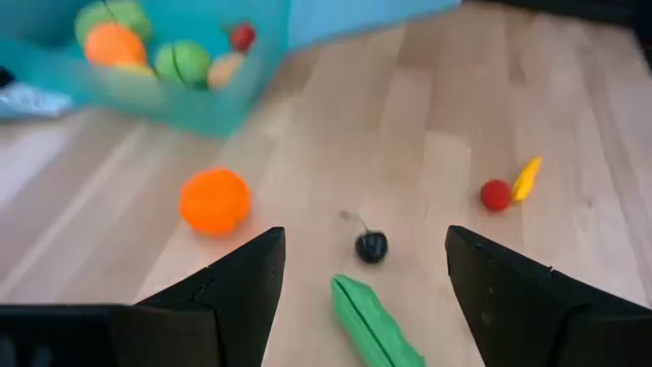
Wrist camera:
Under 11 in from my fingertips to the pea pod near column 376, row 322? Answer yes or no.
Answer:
Yes.
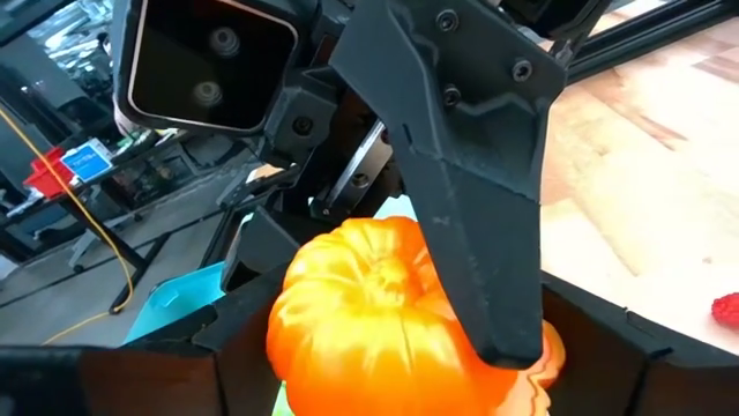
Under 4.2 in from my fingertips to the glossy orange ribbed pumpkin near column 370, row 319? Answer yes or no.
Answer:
Yes.
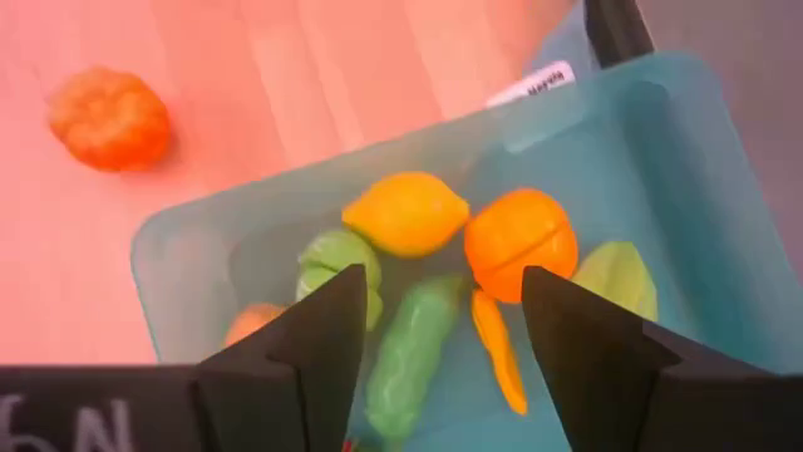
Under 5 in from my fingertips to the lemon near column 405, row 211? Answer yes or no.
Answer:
Yes.
